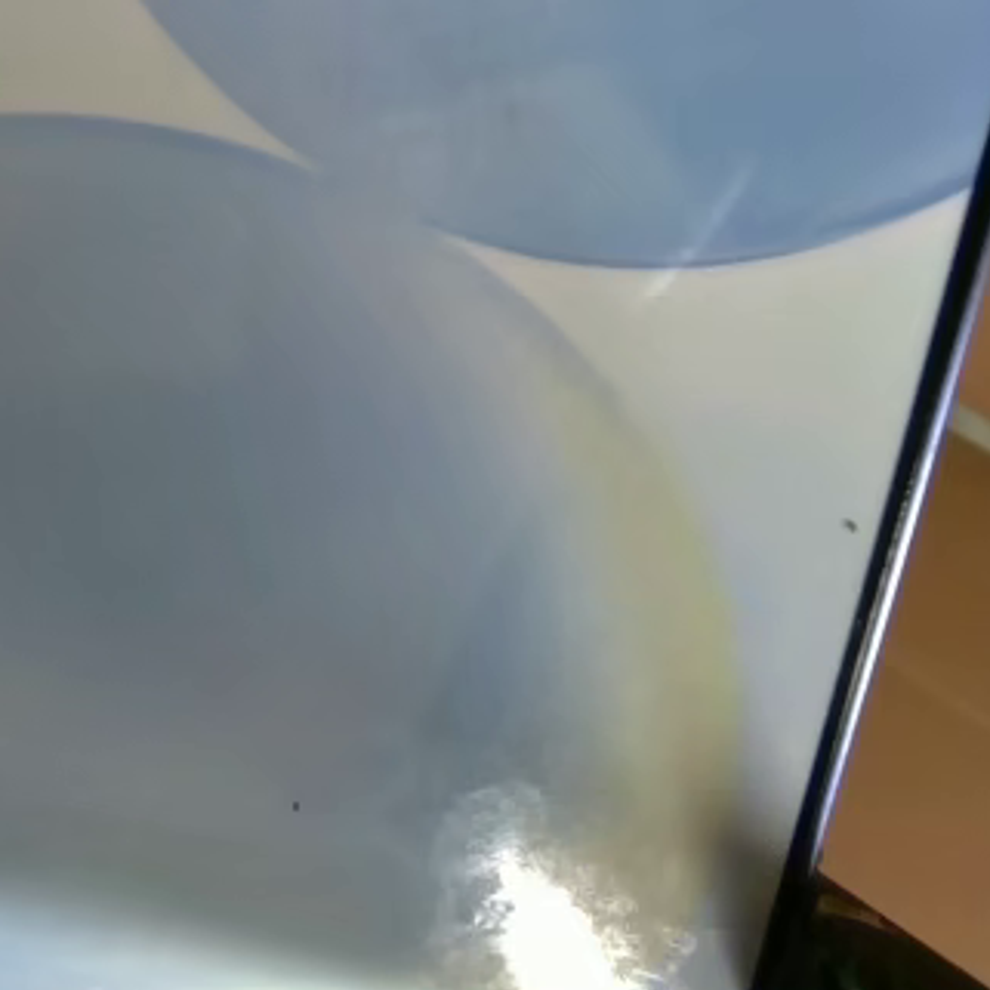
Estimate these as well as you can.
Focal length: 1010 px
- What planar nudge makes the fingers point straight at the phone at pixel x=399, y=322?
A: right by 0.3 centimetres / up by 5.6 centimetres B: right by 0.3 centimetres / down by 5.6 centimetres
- A
